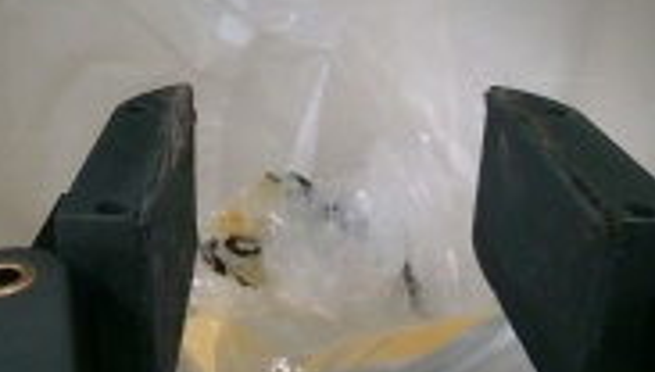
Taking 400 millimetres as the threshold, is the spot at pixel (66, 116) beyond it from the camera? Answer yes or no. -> No
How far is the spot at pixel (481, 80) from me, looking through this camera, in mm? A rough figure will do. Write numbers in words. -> Two hundred sixty-one millimetres
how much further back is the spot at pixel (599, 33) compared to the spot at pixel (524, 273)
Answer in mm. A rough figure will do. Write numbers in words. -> One hundred twenty-nine millimetres
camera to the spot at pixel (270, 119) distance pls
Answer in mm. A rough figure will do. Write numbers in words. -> Two hundred seventy-four millimetres
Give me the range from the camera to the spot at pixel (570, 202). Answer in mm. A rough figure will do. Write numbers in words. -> Eighty-two millimetres
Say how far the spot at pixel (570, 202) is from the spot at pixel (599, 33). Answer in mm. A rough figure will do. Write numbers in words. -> One hundred fifty-six millimetres
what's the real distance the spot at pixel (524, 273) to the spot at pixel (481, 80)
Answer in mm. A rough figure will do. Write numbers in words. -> One hundred seventy-five millimetres
